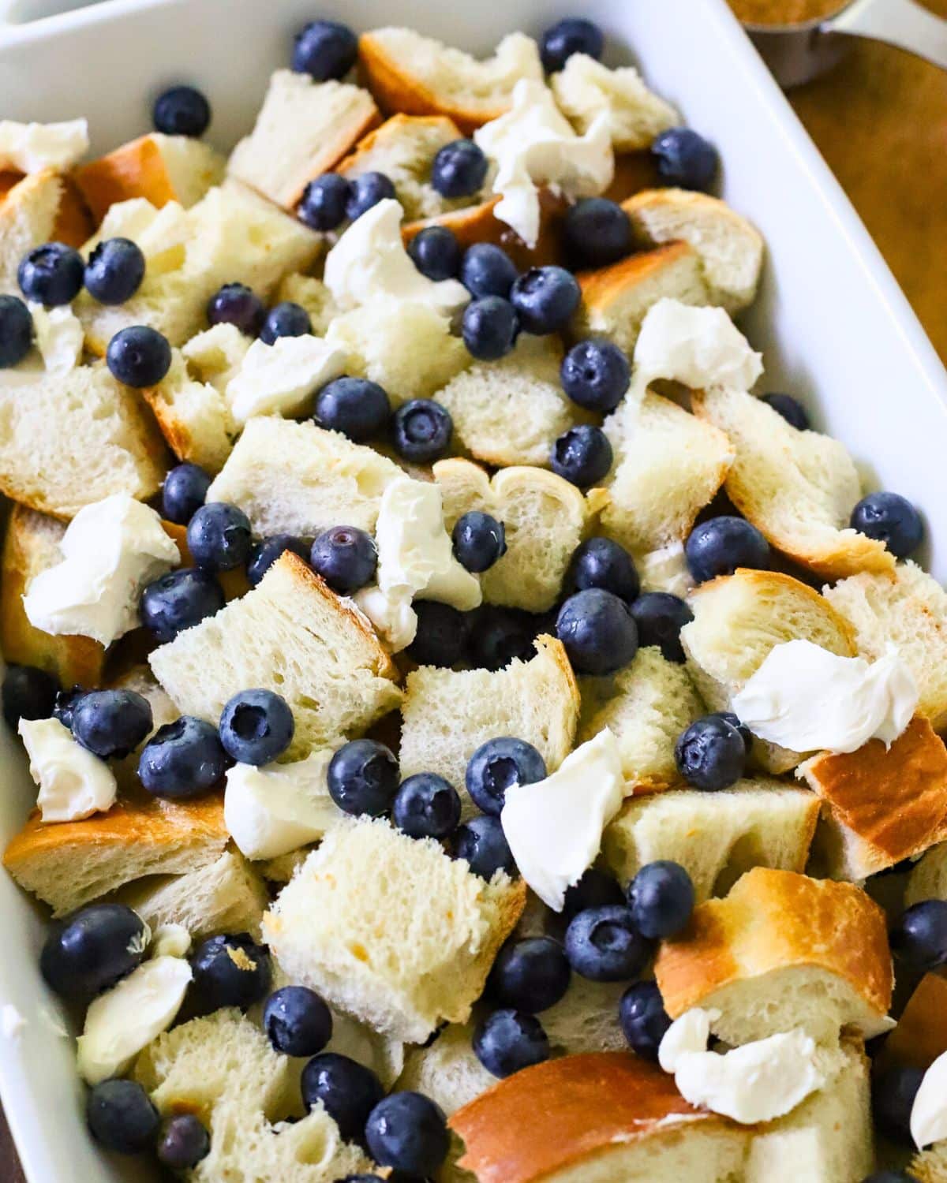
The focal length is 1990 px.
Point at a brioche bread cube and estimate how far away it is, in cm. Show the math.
Location: (409, 932)
Opposite edges: (275, 904), (497, 949)
Apparent size = sqrt((497 - 275)^2 + (949 - 904)^2) = 227 px
Real size: about 3.7 cm
Distance from the camera = focal length * real size / apparent size = 1990 * 3.7 / 227 = 32.4 cm
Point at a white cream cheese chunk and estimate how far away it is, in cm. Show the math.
Location: (563, 818)
Opposite edges: (530, 886), (611, 733)
Apparent size = sqrt((611 - 530)^2 + (886 - 733)^2) = 173 px
Real size: about 2.8 cm
Distance from the camera = focal length * real size / apparent size = 1990 * 2.8 / 173 = 32.2 cm
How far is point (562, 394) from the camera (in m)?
0.387
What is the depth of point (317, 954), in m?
0.316
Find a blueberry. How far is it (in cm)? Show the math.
Location: (92, 950)
Opposite edges: (45, 981), (141, 918)
Apparent size = sqrt((141 - 45)^2 + (981 - 918)^2) = 115 px
Real size: about 1.9 cm
Distance from the camera = focal length * real size / apparent size = 1990 * 1.9 / 115 = 32.9 cm
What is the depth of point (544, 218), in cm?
40.3
